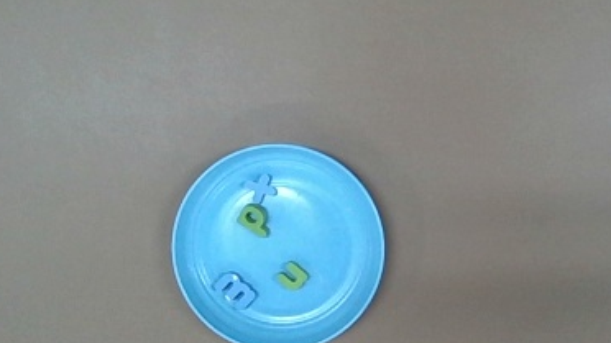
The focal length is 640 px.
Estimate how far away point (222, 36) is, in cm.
60.4
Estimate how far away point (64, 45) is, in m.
0.599
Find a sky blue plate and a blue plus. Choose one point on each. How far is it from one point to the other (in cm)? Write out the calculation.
Sky blue plate: pixel (278, 246), depth ≈ 61.6 cm
Blue plus: pixel (263, 189), depth ≈ 60.8 cm
Offset across the image ≈ 5.7 cm
Depth offset = 61.6 - 60.8 = 0.8 cm
Total distance = √(offset across the image² + depth offset²) = √(5.7² + 0.8²) = 5.8 cm
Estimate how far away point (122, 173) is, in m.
0.611
